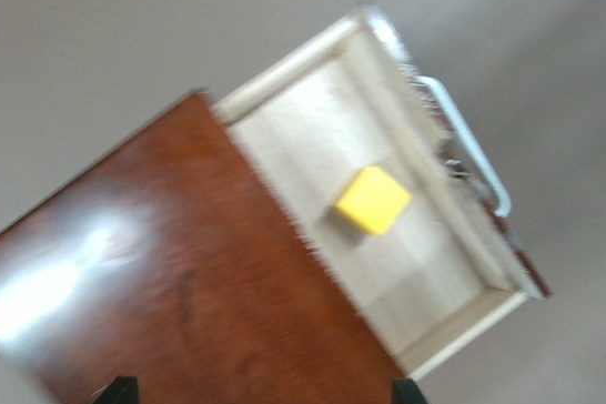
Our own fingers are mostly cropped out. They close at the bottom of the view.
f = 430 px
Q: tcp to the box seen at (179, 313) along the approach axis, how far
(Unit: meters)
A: 0.192 m
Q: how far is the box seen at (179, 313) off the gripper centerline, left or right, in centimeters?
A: 8.4 cm left
